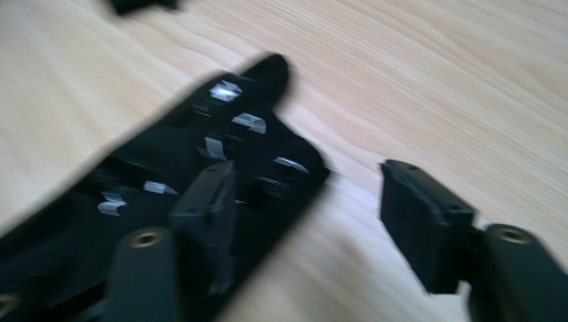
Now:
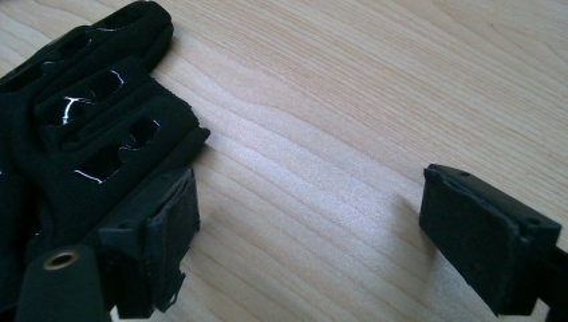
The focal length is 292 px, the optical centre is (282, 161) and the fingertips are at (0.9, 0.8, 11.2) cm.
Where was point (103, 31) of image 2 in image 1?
[247, 80]
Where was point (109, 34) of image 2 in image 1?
[250, 83]
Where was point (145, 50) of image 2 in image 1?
[276, 96]
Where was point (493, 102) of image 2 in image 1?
out of view
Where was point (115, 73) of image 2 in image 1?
[256, 116]
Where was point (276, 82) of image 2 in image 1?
[383, 132]
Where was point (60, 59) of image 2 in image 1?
[217, 103]
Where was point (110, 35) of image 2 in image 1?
[251, 84]
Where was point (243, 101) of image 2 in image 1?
[355, 146]
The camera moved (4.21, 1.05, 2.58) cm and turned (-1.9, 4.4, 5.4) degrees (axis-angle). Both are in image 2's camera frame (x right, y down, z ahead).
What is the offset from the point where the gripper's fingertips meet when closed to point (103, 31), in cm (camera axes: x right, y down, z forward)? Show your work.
In image 1: (247, 80)
Lens distortion: small
Corrected for the turn = (247, 80) rotated by (1.9, -4.4, -5.4) degrees = (215, 73)
Shift in x = 215 - 103 = 112 px
Pixels from centre = 215 - 282 = -67 px
Depth = (focal length * move right - pixels from centre * move ahead) / shift = (292 * 4.21 - (-67) * 2.58) / 112 = (1229.32 - (-172.86)) / 112 = 1402.18 / 112 = 12.5 cm
Right of the camera = (x - centre x) * depth / focal length = (103 - 282) * 12.5 / 292 = -7.7 cm
Down from the camera = (y - centre y) * depth / focal length = (31 - 161) * 12.5 / 292 = -5.6 cm
Offset = (right, down, depth) - fingertips = (-7.7, -5.6, 12.5) - (0.9, 0.8, 11.2) = (-8.6, -6.4, 1.3) cm
Between the fingers? no
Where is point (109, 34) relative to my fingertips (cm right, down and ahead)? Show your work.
In image 1: (250, 83)
Lens distortion: small
Corrected for the turn = (250, 83) rotated by (1.9, -4.4, -5.4) degrees = (219, 76)
Shift in x = 219 - 109 = 110 px
Pixels from centre = 219 - 282 = -63 px
Depth = (focal length * move right - pixels from centre * move ahead) / shift = (292 * 4.21 - (-63) * 2.58) / 110 = (1229.32 - (-162.54)) / 110 = 1391.86 / 110 = 12.7 cm
Right of the camera ≈ -7.7 cm
Down from the camera ≈ -5.6 cm
Offset = (right, down, depth) - fingertips = (-7.7, -5.6, 12.7) - (0.9, 0.8, 11.2) = (-8.6, -6.4, 1.5) cm
Between the fingers? no
